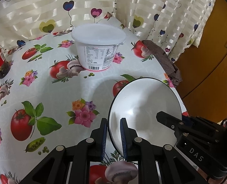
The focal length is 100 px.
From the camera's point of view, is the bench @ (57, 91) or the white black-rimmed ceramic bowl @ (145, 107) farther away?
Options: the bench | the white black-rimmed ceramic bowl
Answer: the bench
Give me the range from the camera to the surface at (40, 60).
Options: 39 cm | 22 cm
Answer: 22 cm
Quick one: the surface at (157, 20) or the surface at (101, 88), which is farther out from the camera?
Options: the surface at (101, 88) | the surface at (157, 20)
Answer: the surface at (157, 20)
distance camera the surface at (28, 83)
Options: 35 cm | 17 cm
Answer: 17 cm
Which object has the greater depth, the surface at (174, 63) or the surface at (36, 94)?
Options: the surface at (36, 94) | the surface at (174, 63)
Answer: the surface at (174, 63)
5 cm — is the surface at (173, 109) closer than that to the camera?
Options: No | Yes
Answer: No
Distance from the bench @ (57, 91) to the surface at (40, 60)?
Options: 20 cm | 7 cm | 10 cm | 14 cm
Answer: 14 cm
